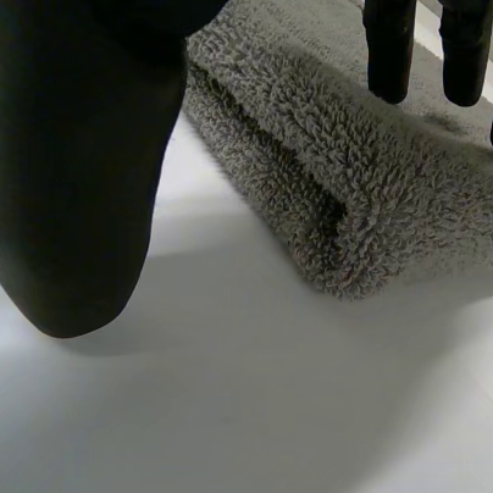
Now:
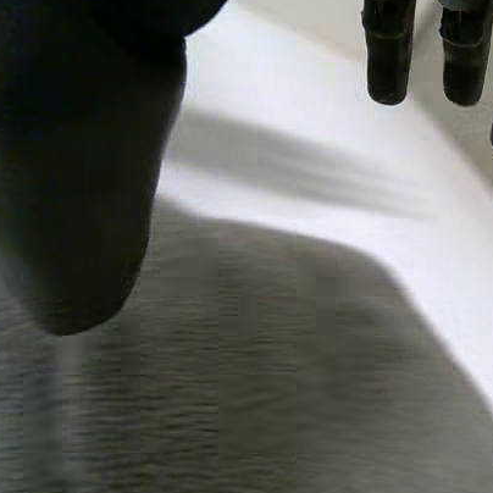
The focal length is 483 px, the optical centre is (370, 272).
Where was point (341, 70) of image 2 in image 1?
out of view
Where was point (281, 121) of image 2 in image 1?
out of view
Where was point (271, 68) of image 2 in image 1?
out of view
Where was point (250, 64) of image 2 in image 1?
out of view
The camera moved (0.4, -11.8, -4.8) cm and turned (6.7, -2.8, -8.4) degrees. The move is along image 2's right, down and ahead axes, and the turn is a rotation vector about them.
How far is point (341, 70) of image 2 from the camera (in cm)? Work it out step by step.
Match in image 1: out of view, so can't triangulate
Depth ≈ 76.8 cm
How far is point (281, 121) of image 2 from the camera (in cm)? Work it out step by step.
Match in image 1: out of view, so can't triangulate
Depth ≈ 49.9 cm
